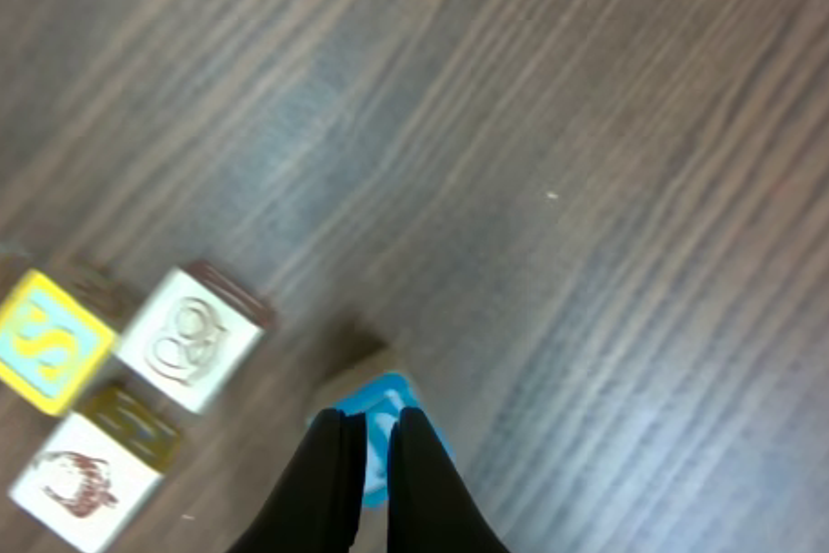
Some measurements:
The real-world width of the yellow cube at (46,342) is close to 30 mm.
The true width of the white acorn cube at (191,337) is 30 mm.
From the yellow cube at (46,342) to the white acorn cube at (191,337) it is 40 mm.
